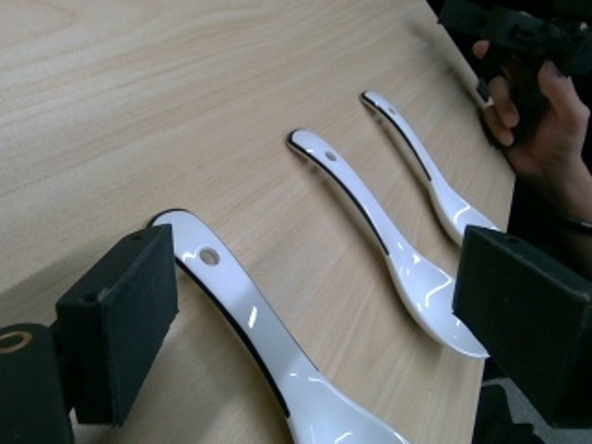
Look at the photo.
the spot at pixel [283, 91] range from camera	19.6cm.
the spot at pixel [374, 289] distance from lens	18.0cm.
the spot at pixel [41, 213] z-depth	9.9cm.
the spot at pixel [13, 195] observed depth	9.7cm.
